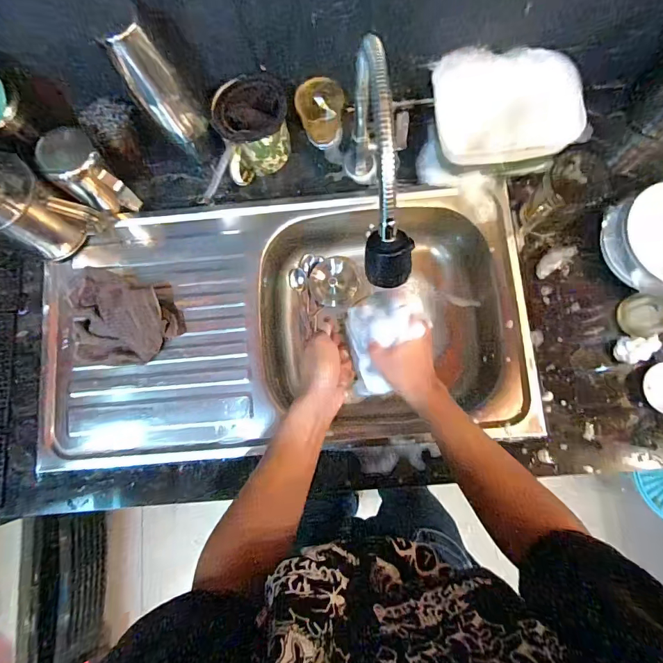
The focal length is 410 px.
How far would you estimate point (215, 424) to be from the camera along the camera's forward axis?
24.62 inches

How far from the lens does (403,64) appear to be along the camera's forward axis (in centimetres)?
59.3

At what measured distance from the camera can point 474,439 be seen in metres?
0.453

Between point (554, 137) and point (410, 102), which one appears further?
point (410, 102)

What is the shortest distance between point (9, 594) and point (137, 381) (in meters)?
0.934

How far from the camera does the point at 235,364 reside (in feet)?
2.069

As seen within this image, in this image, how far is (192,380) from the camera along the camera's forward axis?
2.058 ft

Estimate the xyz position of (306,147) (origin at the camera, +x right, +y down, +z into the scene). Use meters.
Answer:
(-0.041, -0.300, 0.664)

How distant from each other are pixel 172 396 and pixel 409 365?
14.69 inches

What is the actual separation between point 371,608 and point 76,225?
0.687 metres

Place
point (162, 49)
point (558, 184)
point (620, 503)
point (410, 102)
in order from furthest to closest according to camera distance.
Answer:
point (620, 503)
point (410, 102)
point (558, 184)
point (162, 49)

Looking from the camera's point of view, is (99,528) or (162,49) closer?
(162,49)

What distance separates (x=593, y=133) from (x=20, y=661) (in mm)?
1713

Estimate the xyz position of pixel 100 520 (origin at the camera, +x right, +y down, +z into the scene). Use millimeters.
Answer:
(-768, 630, 1350)

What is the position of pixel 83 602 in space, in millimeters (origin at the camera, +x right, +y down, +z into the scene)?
(-750, 819, 1225)

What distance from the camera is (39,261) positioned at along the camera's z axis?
0.664 m

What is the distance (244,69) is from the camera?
22.51 inches

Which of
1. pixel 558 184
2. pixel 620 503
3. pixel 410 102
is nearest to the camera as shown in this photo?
pixel 558 184

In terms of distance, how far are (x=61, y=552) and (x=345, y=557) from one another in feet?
3.902

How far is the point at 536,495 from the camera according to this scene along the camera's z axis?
41.7 centimetres

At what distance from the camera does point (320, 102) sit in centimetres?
63.4

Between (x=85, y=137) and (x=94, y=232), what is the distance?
0.144 meters
